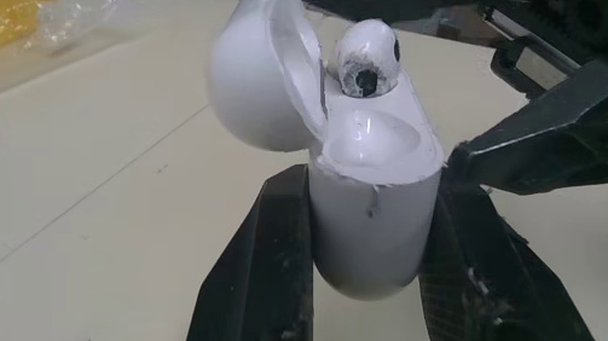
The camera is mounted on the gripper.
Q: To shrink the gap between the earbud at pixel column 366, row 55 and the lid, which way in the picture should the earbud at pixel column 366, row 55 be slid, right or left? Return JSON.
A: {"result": "left"}
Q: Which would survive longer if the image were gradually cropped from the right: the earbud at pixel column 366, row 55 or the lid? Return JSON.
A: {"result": "the lid"}
